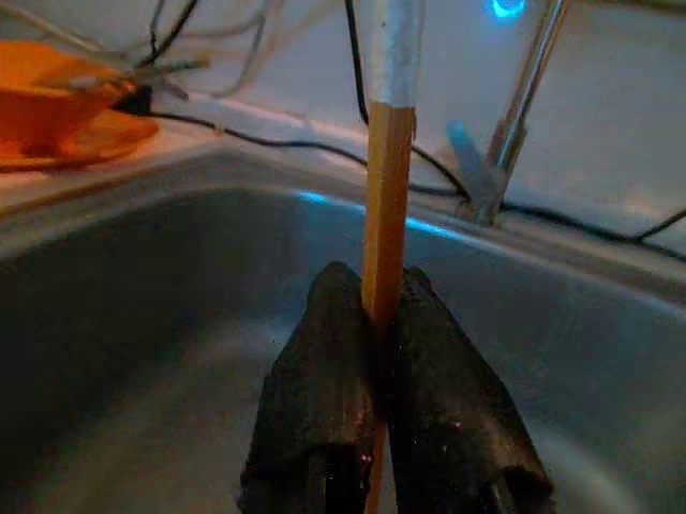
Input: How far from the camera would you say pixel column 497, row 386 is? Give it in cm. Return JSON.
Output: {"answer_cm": 6.3}
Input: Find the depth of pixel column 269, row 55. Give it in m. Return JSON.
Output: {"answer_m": 0.449}
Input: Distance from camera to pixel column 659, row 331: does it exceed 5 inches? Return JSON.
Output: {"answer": true}
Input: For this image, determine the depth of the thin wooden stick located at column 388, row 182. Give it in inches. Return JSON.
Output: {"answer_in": 3.0}
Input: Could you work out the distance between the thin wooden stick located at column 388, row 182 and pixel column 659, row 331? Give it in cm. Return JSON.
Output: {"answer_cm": 34.1}
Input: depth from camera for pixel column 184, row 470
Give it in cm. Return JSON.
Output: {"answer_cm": 31.5}
